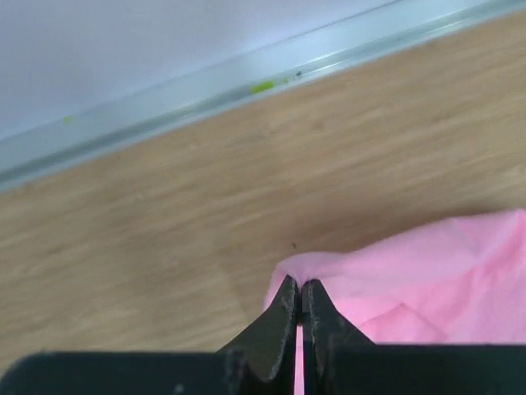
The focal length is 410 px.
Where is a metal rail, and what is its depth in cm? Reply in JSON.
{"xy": [239, 84], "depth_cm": 28.9}
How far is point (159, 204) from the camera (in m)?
0.282
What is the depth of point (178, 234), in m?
0.281
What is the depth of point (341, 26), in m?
0.283
